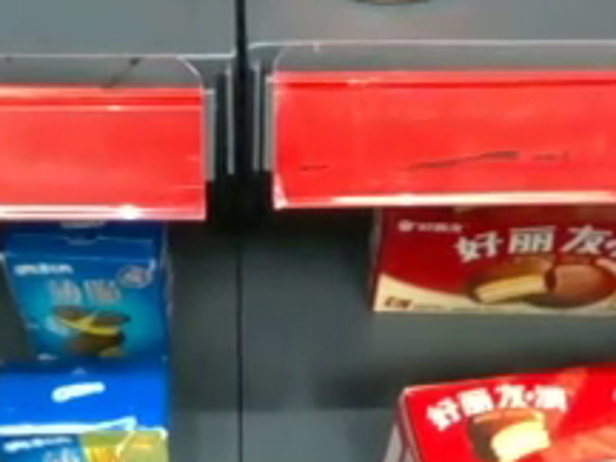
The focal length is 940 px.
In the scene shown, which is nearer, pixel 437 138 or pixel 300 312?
pixel 437 138

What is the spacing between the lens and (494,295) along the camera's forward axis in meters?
0.667

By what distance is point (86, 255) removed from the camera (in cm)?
55.2

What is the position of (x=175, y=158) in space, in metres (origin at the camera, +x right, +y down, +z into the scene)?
(-0.042, -0.023, 0.289)

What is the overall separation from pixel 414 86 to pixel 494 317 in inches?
16.26

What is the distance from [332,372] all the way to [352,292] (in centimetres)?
6.7

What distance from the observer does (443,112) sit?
29.8cm

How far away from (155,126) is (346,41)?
67 millimetres

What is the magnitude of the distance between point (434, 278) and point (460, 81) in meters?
0.370

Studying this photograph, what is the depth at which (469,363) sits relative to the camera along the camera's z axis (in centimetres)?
65.8

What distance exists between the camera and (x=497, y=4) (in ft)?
1.021

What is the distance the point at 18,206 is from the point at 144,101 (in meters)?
0.053

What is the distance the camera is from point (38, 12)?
0.293 m

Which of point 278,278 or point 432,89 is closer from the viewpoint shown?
point 432,89

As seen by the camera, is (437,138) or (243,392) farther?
(243,392)

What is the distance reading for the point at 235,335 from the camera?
66.4 centimetres

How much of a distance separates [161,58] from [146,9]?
0.85 inches

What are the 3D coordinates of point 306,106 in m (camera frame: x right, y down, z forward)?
(-0.001, -0.039, 0.295)

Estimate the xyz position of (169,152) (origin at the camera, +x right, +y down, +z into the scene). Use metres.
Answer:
(-0.044, -0.025, 0.288)

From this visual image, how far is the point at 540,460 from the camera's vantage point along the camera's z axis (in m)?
0.520

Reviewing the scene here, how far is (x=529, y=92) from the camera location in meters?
0.296
